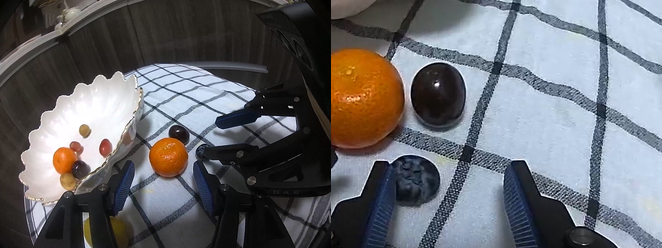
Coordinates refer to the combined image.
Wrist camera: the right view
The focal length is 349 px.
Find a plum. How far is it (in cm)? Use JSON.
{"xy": [437, 95], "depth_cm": 15.0}
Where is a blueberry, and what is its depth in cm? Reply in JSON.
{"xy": [414, 180], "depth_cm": 13.1}
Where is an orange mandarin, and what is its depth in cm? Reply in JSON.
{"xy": [354, 98], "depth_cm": 13.4}
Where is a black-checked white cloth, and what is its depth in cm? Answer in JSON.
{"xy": [613, 83], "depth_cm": 17.4}
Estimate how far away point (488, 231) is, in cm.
12.8
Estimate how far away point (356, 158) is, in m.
0.150
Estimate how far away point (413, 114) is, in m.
0.165
